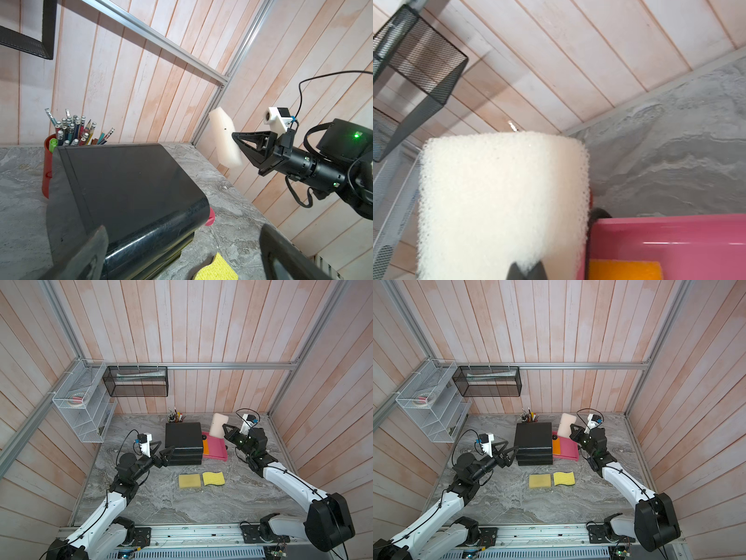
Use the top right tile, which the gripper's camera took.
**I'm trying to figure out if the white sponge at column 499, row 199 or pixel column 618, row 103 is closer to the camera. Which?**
white sponge at column 499, row 199

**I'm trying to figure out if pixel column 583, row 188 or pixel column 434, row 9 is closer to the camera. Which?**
pixel column 583, row 188

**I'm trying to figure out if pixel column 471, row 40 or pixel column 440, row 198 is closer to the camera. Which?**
pixel column 440, row 198

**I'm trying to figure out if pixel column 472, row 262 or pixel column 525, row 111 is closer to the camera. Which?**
pixel column 472, row 262

